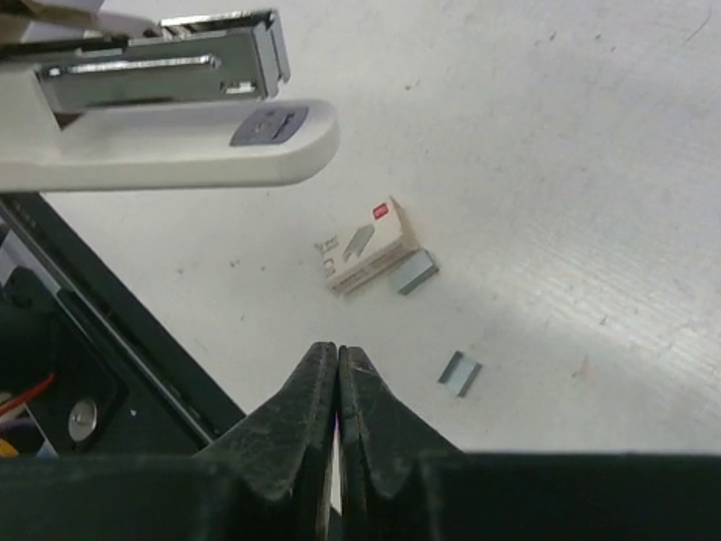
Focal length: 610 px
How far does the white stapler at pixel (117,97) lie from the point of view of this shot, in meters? 0.129 meters
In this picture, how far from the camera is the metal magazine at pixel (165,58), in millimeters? 122 millimeters
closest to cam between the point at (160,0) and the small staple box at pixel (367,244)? the small staple box at pixel (367,244)
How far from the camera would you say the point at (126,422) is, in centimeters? 40.6 centimeters
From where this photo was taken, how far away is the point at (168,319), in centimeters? 41.6 centimeters
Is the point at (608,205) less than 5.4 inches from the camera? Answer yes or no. no
